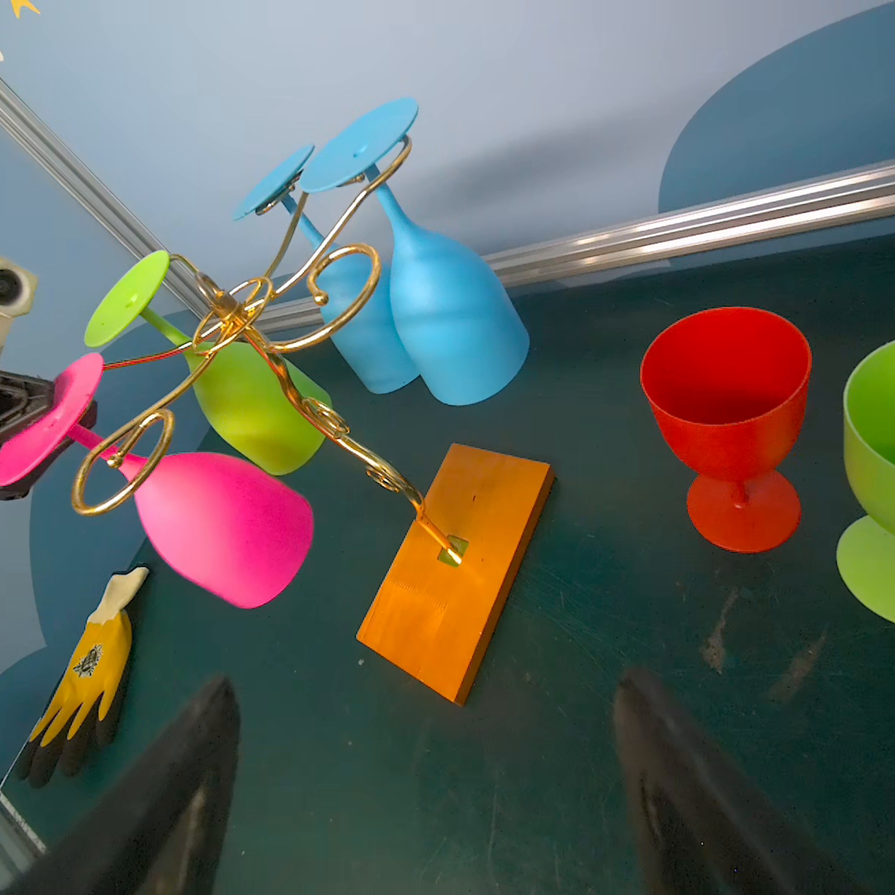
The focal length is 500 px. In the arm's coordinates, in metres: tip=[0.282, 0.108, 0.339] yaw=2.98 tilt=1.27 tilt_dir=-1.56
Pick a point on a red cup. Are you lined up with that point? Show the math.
Red cup: at (727, 365)
Going straight down, the gripper lands at: (675, 867)
Offset right in the image ~ 0.125 m
Offset up in the image ~ 0.226 m
Image right, in the arm's axes = (cos(yaw), sin(yaw)) = (cos(2.98), sin(2.98)) = (-0.987, 0.161)
Image up, in the arm's axes = (-sin(yaw), cos(yaw)) = (-0.161, -0.987)
Move = offset right * image right + offset up * image up = 0.125 * (-0.987, 0.161) + 0.226 * (-0.161, -0.987) = (-0.160, -0.203) m
Goal = tip + move = (0.282, 0.108) + (-0.160, -0.203) = (0.122, -0.095) m
Distance to move = sqrt((-0.160)**2 + (-0.203)**2) = 0.258 m
Lined up (within 0.02 m)? 0.258 >= 0.02, so no
